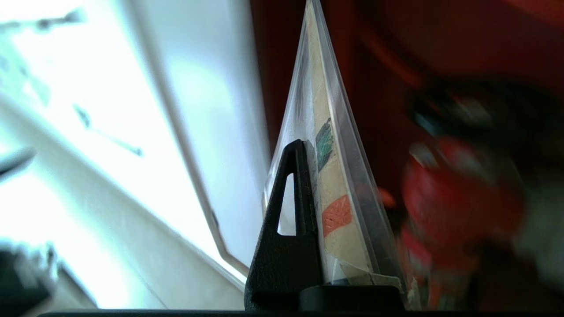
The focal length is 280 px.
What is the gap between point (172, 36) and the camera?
0.742 m

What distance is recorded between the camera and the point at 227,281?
1.494 meters

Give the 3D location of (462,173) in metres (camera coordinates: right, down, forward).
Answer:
(0.170, 0.012, 0.270)

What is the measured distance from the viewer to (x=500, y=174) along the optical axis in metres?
0.261

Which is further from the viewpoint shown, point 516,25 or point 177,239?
point 177,239

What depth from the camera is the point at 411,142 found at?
397 millimetres

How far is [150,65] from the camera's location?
891 mm

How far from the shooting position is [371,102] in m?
0.398

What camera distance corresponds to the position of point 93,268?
5.570 ft

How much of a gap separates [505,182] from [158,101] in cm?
95.6

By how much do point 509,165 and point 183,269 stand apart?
5.415ft

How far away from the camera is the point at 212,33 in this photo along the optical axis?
2.084 ft

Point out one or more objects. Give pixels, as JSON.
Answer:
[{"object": "card", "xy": [335, 207]}]

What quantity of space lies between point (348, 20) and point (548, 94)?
8.32 inches

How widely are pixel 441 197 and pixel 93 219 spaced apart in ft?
7.817

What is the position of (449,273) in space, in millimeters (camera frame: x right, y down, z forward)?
(194, 133, 335)

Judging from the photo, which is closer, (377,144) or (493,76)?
(493,76)

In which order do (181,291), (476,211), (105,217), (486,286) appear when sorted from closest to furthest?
(476,211), (486,286), (181,291), (105,217)
